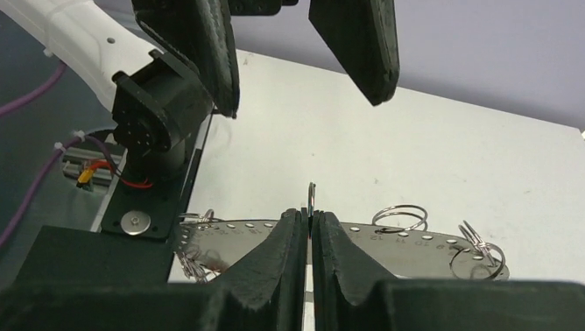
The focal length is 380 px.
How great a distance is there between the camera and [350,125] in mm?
596

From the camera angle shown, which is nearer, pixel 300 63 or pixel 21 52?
pixel 21 52

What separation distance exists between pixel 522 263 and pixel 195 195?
45.0cm

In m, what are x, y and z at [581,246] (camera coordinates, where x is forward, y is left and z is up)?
(0.547, -0.442, -0.124)

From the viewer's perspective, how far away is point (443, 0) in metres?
0.572

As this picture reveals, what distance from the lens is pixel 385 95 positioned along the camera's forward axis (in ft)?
0.381

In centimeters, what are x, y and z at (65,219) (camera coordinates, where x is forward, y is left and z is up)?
(41.4, 23.9, -5.7)

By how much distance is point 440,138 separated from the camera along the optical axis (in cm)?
62.5

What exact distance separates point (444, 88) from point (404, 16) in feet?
0.587

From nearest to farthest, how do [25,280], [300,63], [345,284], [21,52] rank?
1. [345,284]
2. [25,280]
3. [21,52]
4. [300,63]

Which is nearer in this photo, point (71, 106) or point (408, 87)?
point (71, 106)

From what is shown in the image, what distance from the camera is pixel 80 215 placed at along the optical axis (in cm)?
41.9

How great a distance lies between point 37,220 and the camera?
0.407 m

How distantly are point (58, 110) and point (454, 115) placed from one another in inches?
24.18

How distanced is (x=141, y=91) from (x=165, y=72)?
3.7 cm

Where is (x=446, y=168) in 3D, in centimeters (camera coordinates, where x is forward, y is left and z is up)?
(58.5, -24.3, -0.5)

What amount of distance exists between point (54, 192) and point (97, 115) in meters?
0.120

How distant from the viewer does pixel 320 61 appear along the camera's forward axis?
0.674 metres

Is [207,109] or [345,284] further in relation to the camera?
[207,109]

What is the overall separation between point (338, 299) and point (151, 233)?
0.387 m

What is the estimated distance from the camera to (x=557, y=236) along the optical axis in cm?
54.9

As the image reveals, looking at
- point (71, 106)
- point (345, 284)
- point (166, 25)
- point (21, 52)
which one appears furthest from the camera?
point (21, 52)

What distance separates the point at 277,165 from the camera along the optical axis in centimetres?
51.9
